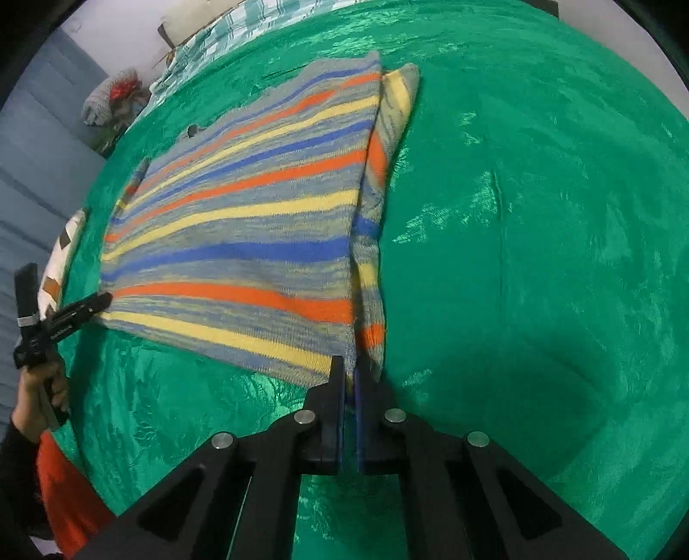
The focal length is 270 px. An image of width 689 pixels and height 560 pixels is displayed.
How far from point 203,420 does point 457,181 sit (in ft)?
0.680

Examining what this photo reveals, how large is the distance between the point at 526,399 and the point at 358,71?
0.256m

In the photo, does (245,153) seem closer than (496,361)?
No

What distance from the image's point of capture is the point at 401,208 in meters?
0.138

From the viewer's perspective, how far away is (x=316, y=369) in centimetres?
12.0

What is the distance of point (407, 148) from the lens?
0.148 meters

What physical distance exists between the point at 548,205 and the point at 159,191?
374 mm

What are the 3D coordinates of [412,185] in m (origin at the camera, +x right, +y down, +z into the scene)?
(0.037, -0.063, 0.140)

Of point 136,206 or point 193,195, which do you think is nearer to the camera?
point 193,195

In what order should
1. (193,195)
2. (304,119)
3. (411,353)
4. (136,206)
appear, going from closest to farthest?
(411,353)
(304,119)
(193,195)
(136,206)

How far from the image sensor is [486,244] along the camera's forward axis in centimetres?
11.8

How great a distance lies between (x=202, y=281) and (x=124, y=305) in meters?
0.134

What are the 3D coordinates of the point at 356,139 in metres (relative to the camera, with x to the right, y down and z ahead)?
(0.006, -0.096, 0.145)

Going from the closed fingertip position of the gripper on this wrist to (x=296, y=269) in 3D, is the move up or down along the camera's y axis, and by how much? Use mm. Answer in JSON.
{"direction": "up", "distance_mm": 50}

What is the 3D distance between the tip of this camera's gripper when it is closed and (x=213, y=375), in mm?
83

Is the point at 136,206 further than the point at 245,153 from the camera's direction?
Yes

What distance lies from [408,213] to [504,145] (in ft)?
0.268

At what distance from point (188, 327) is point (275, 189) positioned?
0.360 feet

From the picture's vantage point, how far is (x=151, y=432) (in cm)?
14.5

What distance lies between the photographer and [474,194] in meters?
0.125

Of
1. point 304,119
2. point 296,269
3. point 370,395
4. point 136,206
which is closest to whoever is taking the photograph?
point 370,395

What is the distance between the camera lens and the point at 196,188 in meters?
0.205

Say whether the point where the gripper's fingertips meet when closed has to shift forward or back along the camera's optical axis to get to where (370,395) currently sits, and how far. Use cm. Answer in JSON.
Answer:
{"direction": "back", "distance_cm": 3.9}

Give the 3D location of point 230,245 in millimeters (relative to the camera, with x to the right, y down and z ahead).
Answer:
(-77, -32, 161)

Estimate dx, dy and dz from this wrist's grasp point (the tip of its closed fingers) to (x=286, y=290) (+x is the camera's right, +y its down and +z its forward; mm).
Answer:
(-33, -39, 8)

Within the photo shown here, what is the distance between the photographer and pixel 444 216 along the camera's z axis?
129 mm

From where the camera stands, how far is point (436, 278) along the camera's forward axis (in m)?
0.122
